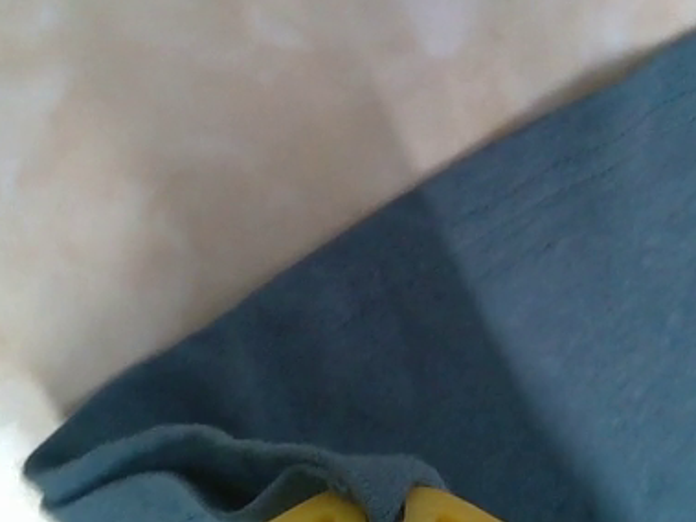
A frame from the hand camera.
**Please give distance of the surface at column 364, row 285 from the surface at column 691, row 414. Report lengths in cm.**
Looks like 10.7 centimetres.

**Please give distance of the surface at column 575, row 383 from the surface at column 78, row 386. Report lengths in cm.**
Looks like 11.7 centimetres.

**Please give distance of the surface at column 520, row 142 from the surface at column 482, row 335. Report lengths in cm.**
Looks like 4.6 centimetres.

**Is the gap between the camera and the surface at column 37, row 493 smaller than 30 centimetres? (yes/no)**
Yes

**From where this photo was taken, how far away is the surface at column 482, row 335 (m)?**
About 0.170 metres.

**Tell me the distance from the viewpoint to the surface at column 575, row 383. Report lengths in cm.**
About 18.1 centimetres from the camera.

